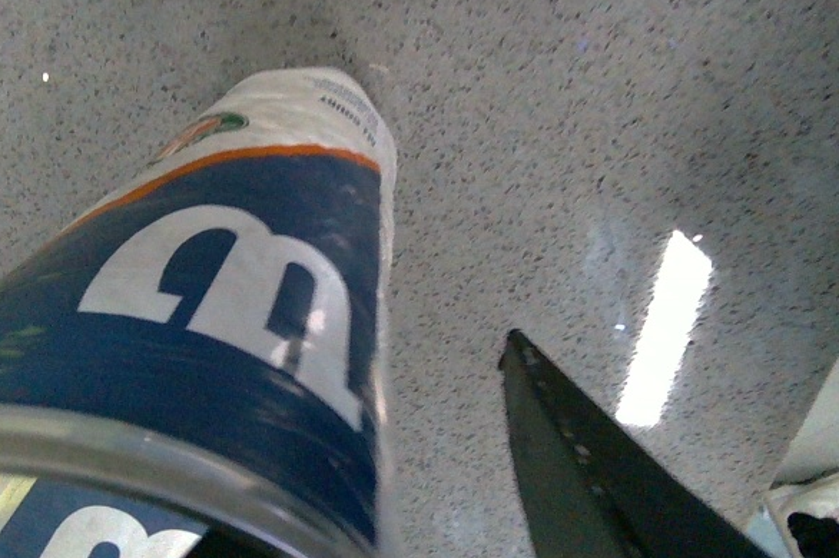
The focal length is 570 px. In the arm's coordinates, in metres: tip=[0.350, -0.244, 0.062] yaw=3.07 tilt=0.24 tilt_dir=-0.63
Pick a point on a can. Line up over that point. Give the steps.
Can: at (196, 314)
Where the gripper would land: (476, 146)
Error right in the picture: about -0.027 m
Error up in the picture: about 0.022 m, ignoring height (the point only appears below the landing spot because of the viewpoint)
Picture right, in the arm's axes = (cos(yaw), sin(yaw)) = (cos(3.07), sin(3.07)) = (-0.997, 0.072)
Picture up, in the arm's axes = (-sin(yaw), cos(yaw)) = (-0.072, -0.997)
Move = error right * picture right + error up * picture up = -0.027 * (-0.997, 0.072) + 0.022 * (-0.072, -0.997) = (0.025, -0.024) m
Target = tip + move = (0.350, -0.244) + (0.025, -0.024) = (0.375, -0.268) m
Distance to move = sqrt(0.025^2 + (-0.024)^2) = 0.035 m
Lined up before the move (within 0.02 m)? 0.035 >= 0.02, so no
